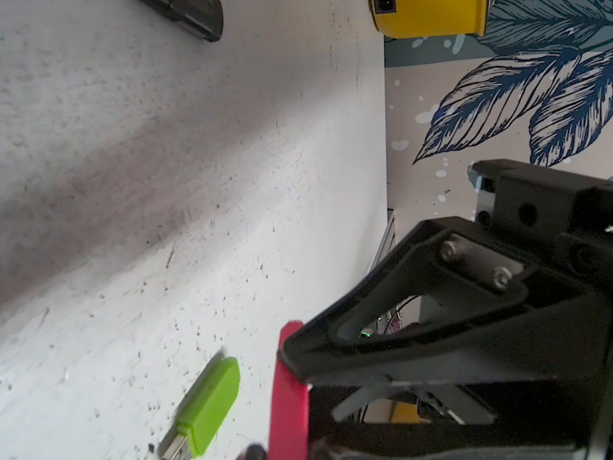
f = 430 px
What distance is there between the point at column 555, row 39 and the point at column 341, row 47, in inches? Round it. That's roughly 14 inches.
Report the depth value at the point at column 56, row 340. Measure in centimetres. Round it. 12 centimetres from the camera.
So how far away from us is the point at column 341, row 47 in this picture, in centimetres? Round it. About 38 centimetres from the camera.
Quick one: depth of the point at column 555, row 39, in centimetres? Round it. Looks like 56 centimetres.
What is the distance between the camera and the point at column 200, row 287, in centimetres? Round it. About 19 centimetres from the camera.
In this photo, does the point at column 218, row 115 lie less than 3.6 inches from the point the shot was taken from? no
